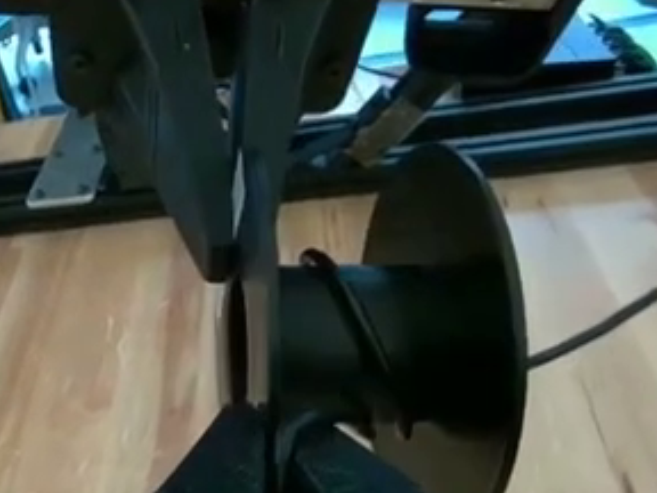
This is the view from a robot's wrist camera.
I need the actual distance from the spot at (x=204, y=224) to the spot at (x=391, y=489), not the on-screen one. Report lengths in centimeters. Reply in plain English.

I'd say 7.0 cm.

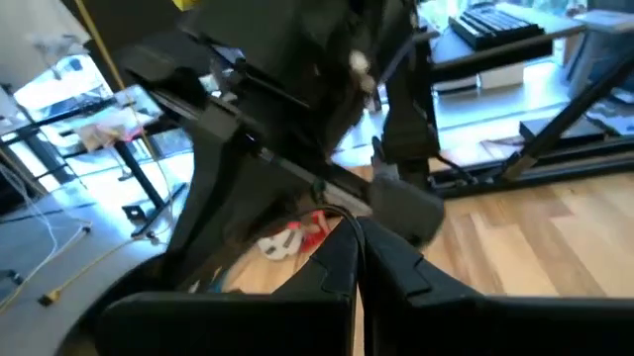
I need the actual distance from the spot at (x=48, y=126) to the spot at (x=423, y=200), not the on-screen one. Report lengths in centimeters. Reply in plain English.

I'd say 462.7 cm.

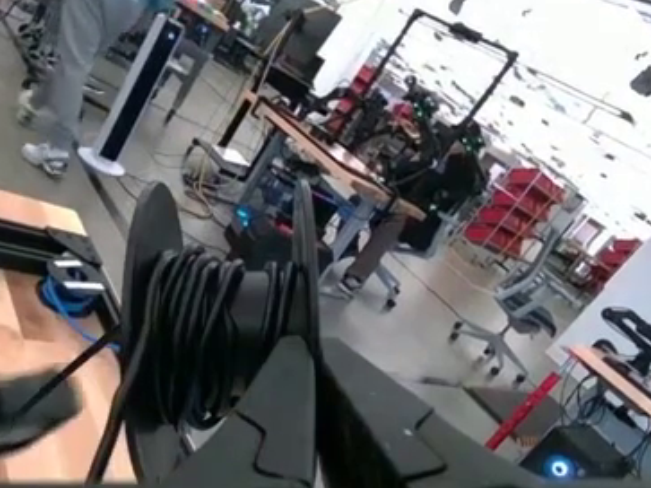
I need the actual distance from the spot at (x=445, y=440) to the spot at (x=212, y=470), not the on-screen one. Report lengths in centimeters. Reply in plain English.

I'd say 2.7 cm.

